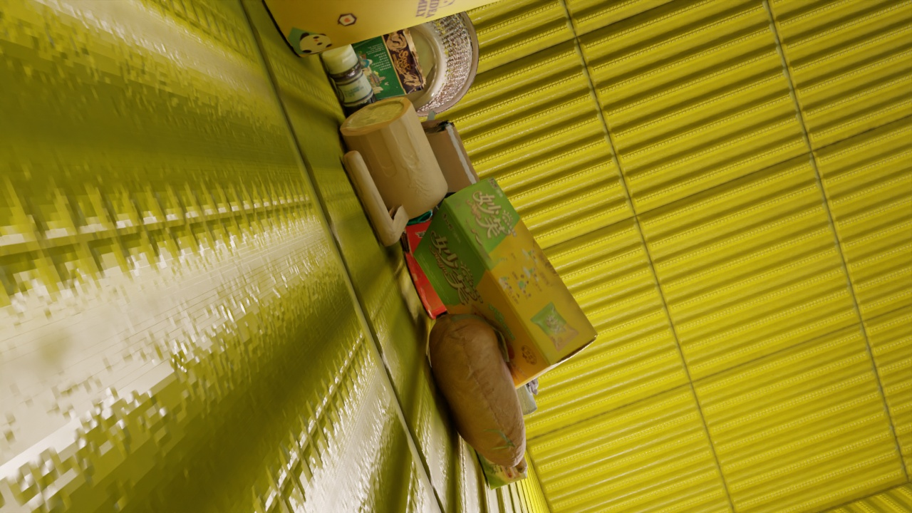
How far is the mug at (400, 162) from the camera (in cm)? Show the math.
Edge pixels: (366, 106), (417, 217)
Physical span ~ 12.6 cm
Apparent span = sqrt((417 - 366)**2 + (217 - 106)**2) = 122 px
Focal length ~ 650 px
Distance from the camera = focal length * physical span / apparent span = 650 * 12.6 / 122 = 67.1 cm
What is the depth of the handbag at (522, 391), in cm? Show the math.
Edge pixels: (462, 314), (536, 411)
Physical span ~ 19.0 cm
Apparent span = sqrt((536 - 462)**2 + (411 - 314)**2) = 122 px
Distance from the camera = focal length * physical span / apparent span = 650 * 19.0 / 122 = 101.2 cm
